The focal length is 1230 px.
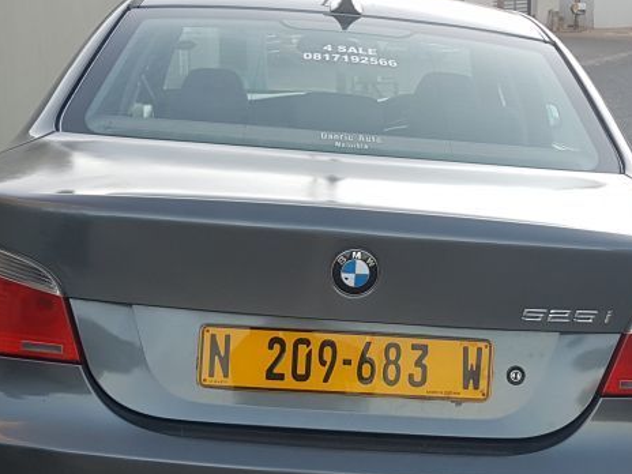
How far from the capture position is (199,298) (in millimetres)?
2398

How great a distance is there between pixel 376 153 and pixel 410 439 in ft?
2.97

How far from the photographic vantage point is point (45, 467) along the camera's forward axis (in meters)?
2.43

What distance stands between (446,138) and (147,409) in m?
1.25

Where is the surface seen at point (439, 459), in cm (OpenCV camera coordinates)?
(24, 44, 241)

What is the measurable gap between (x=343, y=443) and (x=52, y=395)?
58 centimetres

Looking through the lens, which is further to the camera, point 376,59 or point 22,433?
point 376,59

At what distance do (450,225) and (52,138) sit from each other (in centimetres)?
116

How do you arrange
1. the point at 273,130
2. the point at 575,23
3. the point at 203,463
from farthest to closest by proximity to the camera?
the point at 575,23 > the point at 273,130 > the point at 203,463

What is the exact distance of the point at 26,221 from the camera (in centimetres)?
249

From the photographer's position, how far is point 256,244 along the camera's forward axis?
2394mm

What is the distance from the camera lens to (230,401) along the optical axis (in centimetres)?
243

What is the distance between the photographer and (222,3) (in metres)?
3.80

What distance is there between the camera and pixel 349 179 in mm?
2739

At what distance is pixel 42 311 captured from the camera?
246 cm

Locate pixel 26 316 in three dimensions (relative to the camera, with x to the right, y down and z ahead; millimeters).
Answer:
(-571, 158, 2468)

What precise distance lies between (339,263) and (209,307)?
0.88 feet

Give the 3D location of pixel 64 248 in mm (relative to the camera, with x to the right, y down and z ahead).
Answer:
(-492, 23, 2449)

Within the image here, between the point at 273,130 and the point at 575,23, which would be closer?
the point at 273,130

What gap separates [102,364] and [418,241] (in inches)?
26.2

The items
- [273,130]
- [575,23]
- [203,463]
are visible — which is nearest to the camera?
[203,463]

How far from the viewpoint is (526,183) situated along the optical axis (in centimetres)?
289

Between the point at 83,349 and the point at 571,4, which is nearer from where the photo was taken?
the point at 83,349
